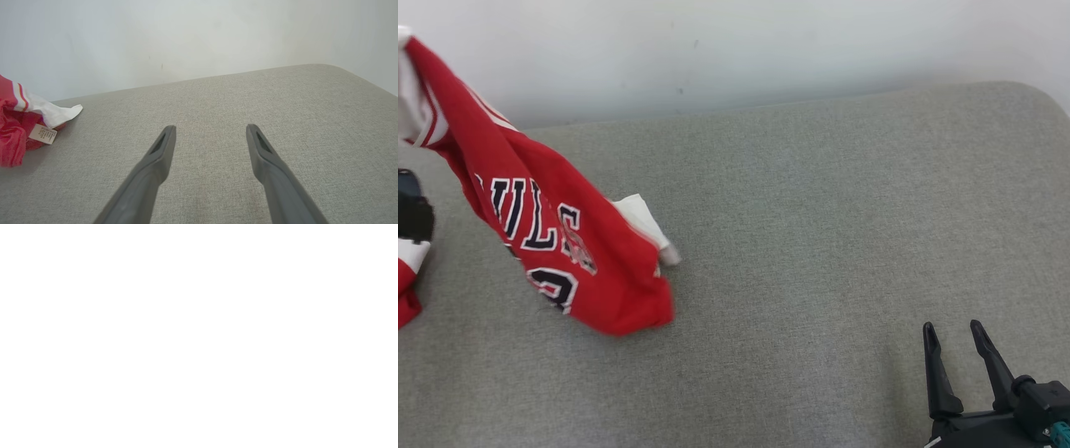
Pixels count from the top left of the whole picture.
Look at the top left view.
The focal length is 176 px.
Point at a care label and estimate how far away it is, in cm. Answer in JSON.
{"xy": [42, 134], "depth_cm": 26.0}
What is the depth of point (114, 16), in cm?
52.8
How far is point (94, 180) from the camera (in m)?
0.206
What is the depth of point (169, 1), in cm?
52.0
